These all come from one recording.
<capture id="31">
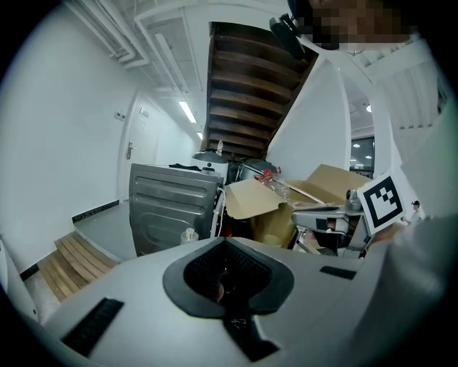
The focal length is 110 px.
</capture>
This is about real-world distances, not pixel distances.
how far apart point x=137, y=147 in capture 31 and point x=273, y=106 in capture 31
~260.9 cm

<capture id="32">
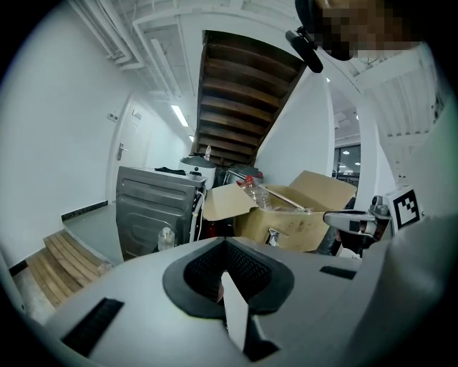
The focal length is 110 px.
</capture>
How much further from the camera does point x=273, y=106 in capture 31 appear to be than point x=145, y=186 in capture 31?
90.9 cm, approximately.

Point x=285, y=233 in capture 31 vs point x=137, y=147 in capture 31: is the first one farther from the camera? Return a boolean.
false

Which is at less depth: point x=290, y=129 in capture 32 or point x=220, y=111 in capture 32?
It's point x=290, y=129 in capture 32.

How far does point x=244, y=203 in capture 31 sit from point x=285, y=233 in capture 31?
roughly 24.2 cm

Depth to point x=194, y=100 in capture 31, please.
241.9 cm from the camera.

